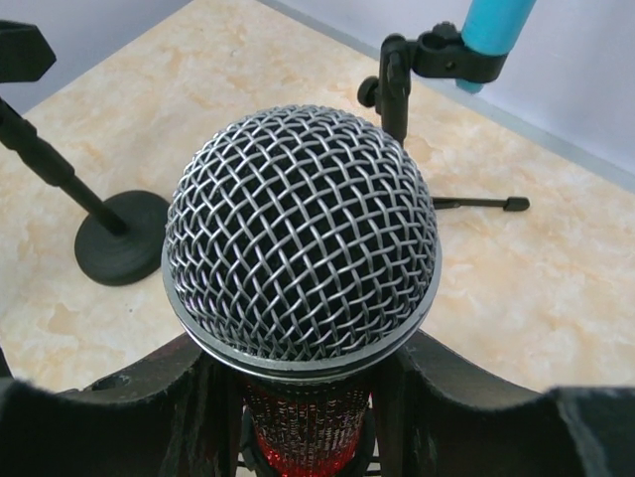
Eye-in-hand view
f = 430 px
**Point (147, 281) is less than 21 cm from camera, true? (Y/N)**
N

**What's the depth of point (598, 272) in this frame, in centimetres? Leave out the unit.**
36.4

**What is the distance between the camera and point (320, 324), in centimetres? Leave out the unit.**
7.4

